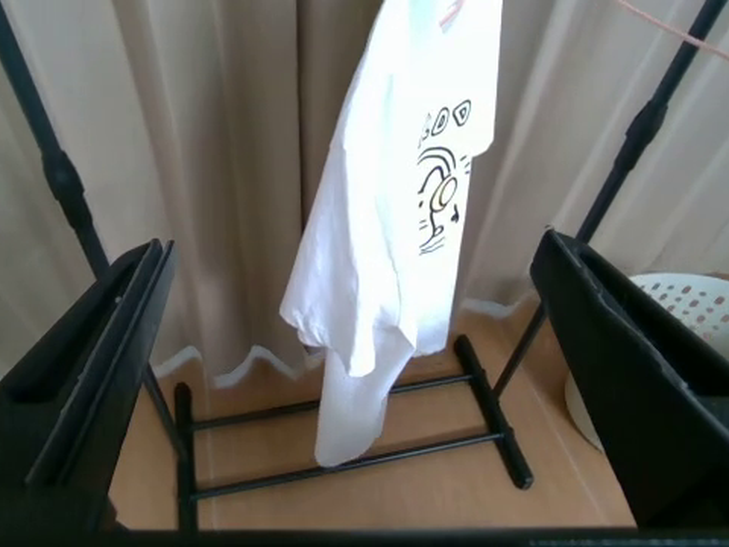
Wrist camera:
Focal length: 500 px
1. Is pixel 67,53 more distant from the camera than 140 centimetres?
no
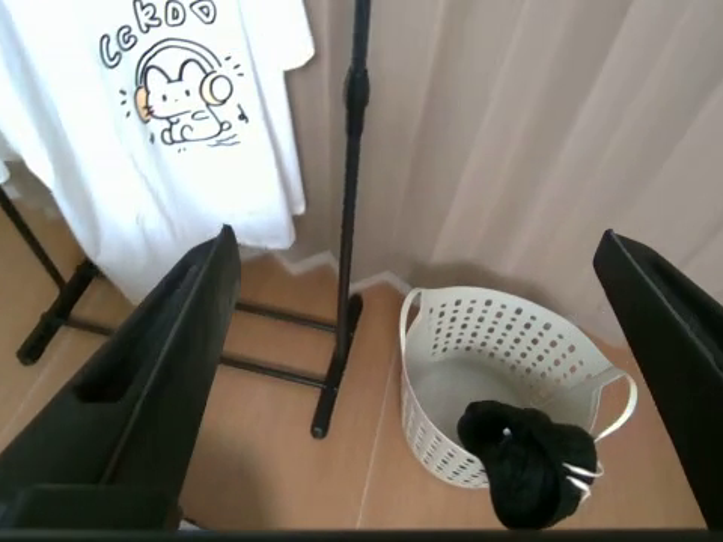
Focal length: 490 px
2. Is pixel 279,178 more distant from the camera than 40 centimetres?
yes
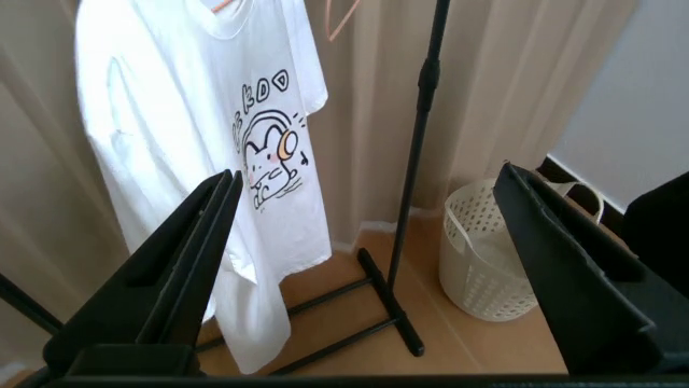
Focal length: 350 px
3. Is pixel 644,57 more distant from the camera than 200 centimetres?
no
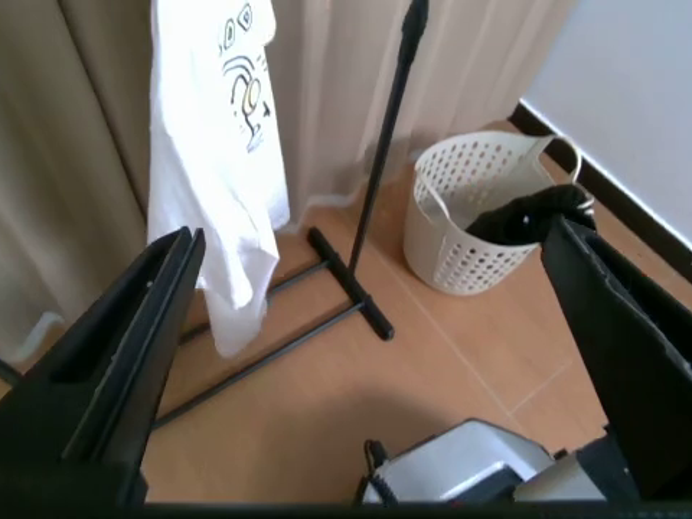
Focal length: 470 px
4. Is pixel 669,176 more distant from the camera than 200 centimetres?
no
